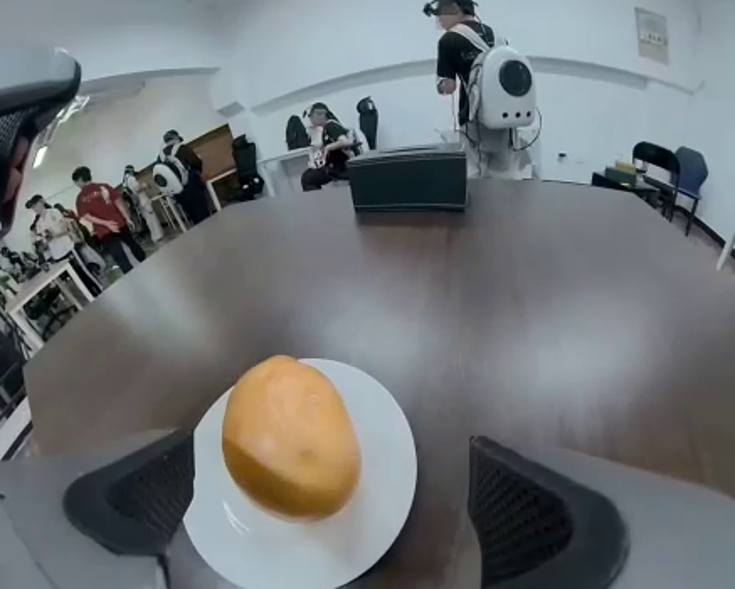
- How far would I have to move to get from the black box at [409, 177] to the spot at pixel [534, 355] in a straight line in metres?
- ~0.355 m
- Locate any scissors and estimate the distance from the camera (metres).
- Scissors not found
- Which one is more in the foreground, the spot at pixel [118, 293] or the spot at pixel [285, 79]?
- The spot at pixel [118, 293]
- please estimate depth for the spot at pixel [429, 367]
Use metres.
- ~0.195 m
